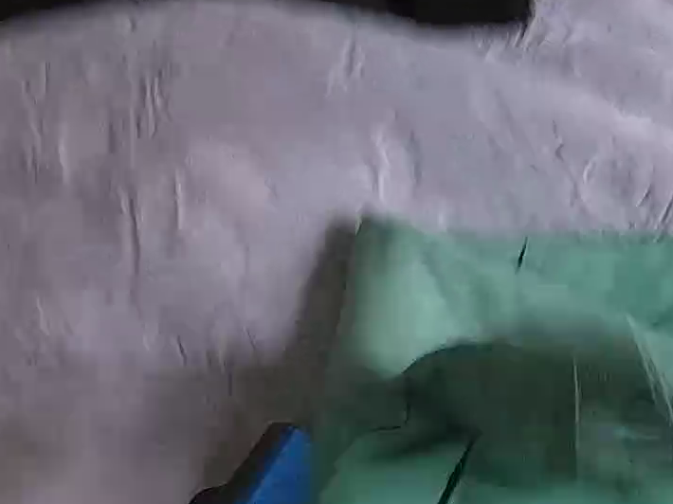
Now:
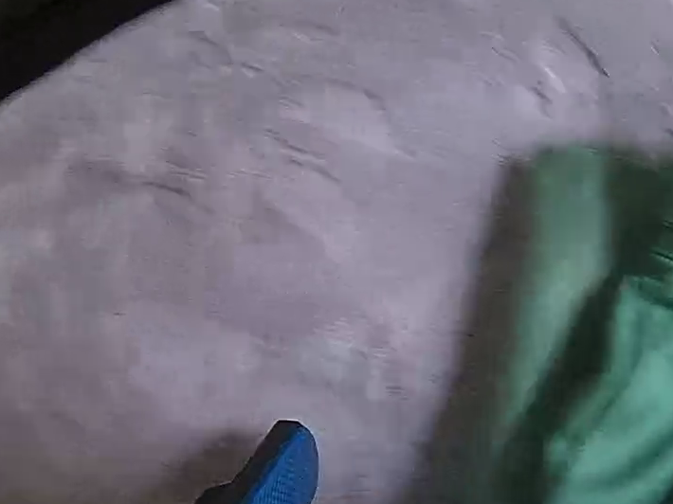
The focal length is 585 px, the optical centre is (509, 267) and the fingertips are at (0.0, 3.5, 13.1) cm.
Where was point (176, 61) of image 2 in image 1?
[101, 80]
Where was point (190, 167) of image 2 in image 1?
[114, 182]
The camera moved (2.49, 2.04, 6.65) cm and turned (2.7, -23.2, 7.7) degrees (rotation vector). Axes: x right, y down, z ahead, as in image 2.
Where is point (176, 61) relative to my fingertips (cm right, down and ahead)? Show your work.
Match in image 1: (101, 80)
Lens distortion: too large to triangulate
Depth by eye ≈ 15.5 cm
Right of the camera ≈ -10.5 cm
Down from the camera ≈ -6.5 cm
Offset = (right, down, depth) - fingertips = (-10.5, -6.5, 15.5) - (0.0, 3.5, 13.1) = (-10.5, -10.0, 2.4) cm
Between the fingers? no
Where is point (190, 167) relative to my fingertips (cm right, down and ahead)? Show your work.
Match in image 1: (114, 182)
Lens distortion: too large to triangulate
Depth by eye ≈ 14.1 cm
Right of the camera ≈ -8.7 cm
Down from the camera ≈ -2.8 cm
Offset = (right, down, depth) - fingertips = (-8.7, -2.8, 14.1) - (0.0, 3.5, 13.1) = (-8.7, -6.3, 1.0) cm
Between the fingers? no
